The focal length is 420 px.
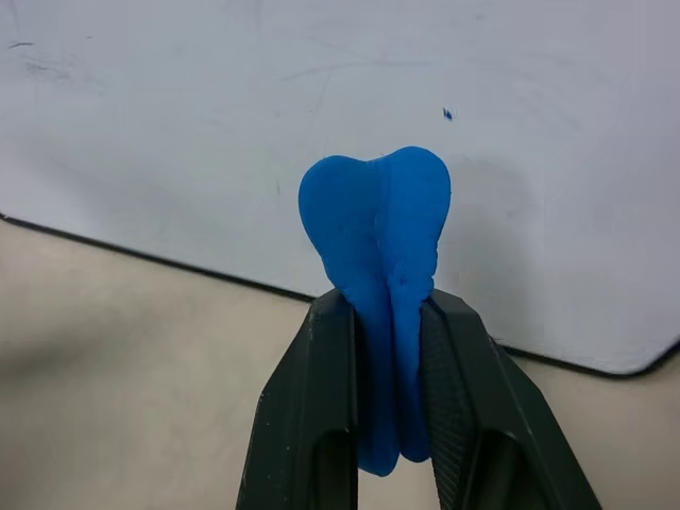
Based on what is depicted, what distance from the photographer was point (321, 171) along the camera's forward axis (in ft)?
0.292

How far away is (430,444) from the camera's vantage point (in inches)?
2.94

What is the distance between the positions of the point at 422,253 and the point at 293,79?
0.083 metres

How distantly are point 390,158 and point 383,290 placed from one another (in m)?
0.029

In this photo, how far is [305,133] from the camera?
14.9 centimetres

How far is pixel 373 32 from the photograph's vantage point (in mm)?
120

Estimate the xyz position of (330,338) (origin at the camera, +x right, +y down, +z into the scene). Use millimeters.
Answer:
(-1, 15, 74)

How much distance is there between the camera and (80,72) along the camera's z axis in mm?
161

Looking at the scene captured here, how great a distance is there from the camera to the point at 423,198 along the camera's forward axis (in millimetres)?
89

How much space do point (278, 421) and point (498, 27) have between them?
10.9 cm

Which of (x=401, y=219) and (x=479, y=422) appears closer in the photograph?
(x=479, y=422)

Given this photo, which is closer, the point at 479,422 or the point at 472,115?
the point at 479,422

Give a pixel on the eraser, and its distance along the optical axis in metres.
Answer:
(376, 224), 0.090 metres

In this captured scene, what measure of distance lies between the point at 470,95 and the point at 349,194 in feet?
0.198

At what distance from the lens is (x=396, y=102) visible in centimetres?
13.2

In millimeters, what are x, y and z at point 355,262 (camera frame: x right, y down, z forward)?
(4, 2, 87)

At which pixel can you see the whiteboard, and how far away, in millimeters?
[214,107], 153 millimeters

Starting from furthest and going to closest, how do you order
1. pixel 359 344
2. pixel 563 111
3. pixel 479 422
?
pixel 563 111
pixel 359 344
pixel 479 422

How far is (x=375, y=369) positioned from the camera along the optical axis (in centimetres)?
8.4
